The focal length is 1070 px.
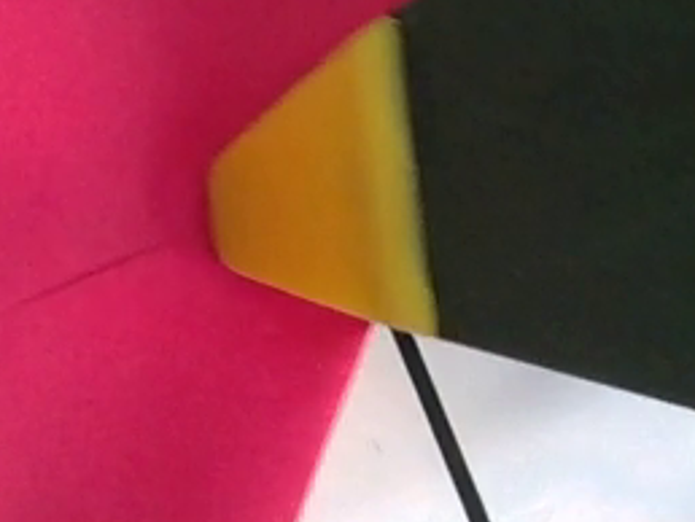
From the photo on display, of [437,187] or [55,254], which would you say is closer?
[437,187]

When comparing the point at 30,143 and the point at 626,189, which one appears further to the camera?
the point at 30,143

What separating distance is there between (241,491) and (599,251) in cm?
6.6

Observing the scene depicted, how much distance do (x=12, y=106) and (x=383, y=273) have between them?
0.06 metres

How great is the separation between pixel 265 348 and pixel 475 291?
0.170ft

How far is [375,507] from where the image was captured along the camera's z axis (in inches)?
6.57

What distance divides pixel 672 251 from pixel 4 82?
0.09 meters

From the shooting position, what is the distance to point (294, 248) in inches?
5.22

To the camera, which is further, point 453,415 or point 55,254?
point 453,415

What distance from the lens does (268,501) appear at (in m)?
0.15

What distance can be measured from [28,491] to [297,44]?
85 millimetres

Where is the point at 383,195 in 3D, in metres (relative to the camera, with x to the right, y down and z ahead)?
(0.004, -0.007, 0.118)

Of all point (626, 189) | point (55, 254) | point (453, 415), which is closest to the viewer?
point (626, 189)

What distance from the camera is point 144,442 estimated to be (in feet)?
0.48

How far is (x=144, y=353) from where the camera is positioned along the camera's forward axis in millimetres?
148

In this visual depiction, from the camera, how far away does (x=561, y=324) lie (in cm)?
11.3

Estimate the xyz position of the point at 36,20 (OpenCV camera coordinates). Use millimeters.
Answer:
(-44, -35, 148)

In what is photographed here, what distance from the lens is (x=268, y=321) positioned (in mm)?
161

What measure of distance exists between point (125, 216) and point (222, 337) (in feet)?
0.07

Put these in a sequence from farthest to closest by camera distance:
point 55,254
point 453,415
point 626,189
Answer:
1. point 453,415
2. point 55,254
3. point 626,189

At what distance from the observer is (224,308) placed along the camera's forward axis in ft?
0.52

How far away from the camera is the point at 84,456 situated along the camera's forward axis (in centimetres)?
13.9

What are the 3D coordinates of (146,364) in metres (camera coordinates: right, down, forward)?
(-0.028, 0.015, 0.148)
